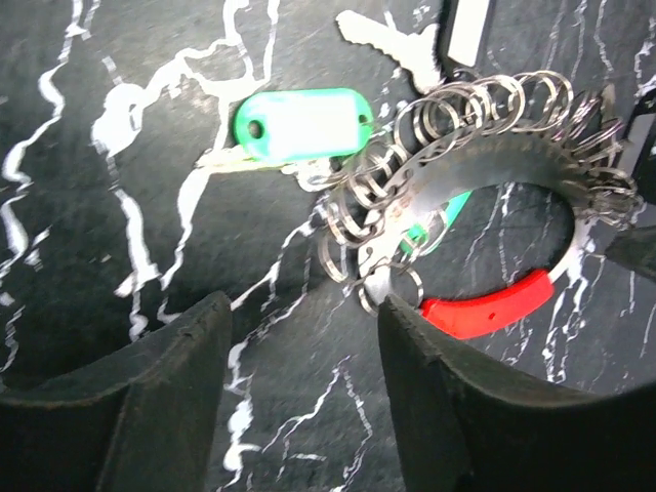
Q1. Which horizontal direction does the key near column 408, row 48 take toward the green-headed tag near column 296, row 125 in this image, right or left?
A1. left

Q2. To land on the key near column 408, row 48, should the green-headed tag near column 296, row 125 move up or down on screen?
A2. up

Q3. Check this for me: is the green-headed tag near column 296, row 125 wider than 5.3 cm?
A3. nope

